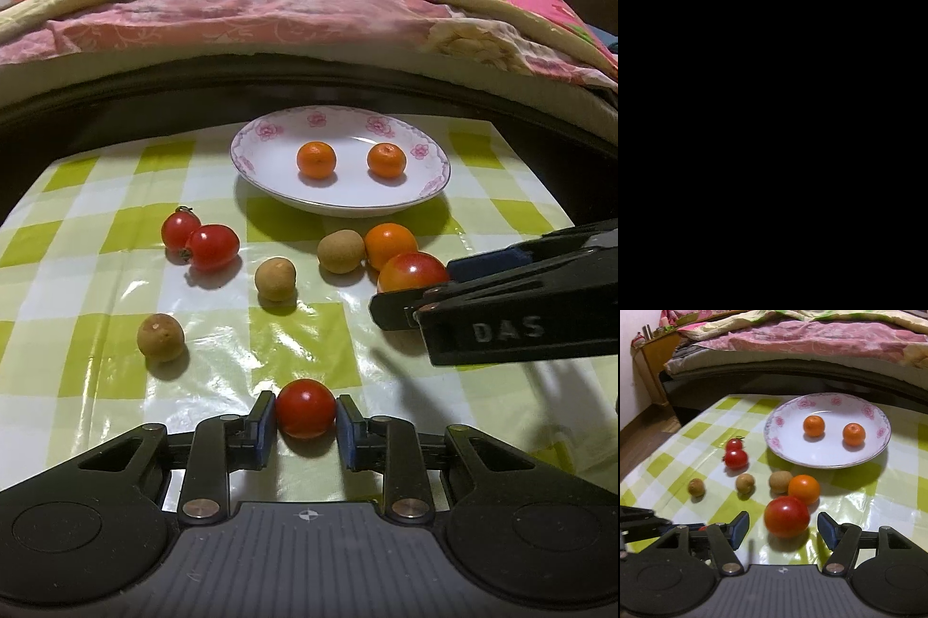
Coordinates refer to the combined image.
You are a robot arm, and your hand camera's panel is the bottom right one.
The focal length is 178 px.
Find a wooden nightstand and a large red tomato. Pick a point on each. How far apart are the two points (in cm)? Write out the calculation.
Wooden nightstand: at (656, 357), depth ≈ 75.0 cm
Large red tomato: at (787, 516), depth ≈ 14.8 cm
Difference in the image plane ≈ 117.4 cm
Depth difference = 75.0 - 14.8 = 60.2 cm
Straight-line distance = sqrt(difference in the image plane^2 + depth difference^2) = sqrt(117.4^2 + 60.2^2) = 131.9 cm
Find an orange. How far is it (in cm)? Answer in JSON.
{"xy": [804, 489], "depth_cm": 17.8}
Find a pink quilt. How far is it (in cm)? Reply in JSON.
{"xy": [829, 340], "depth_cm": 22.2}
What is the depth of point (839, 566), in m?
0.06
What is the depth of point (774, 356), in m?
0.31
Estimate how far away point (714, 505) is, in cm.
21.7
